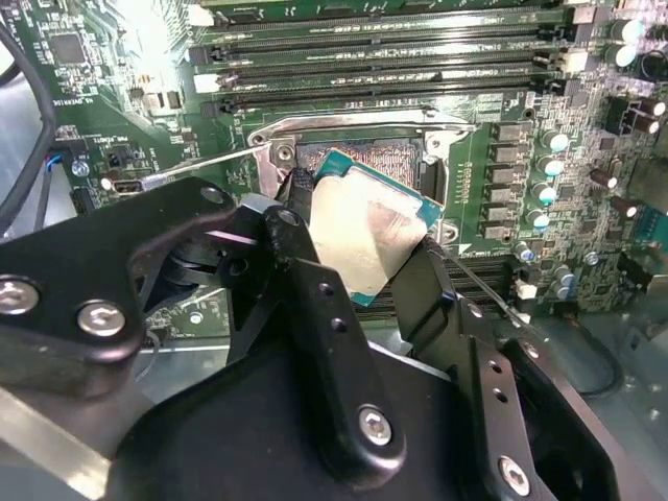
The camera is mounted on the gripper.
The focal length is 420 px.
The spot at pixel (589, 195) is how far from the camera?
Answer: 21.0 cm
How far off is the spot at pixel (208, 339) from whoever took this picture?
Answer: 25.4 cm
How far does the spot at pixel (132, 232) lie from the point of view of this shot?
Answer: 7.9 cm
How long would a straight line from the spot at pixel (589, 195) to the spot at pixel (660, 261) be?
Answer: 5.4 cm
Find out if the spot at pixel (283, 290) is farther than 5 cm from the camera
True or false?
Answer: true
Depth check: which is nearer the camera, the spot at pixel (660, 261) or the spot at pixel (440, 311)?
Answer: the spot at pixel (440, 311)
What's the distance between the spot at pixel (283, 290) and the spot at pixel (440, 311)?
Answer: 5.5 cm
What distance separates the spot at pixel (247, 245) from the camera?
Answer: 10.5 cm
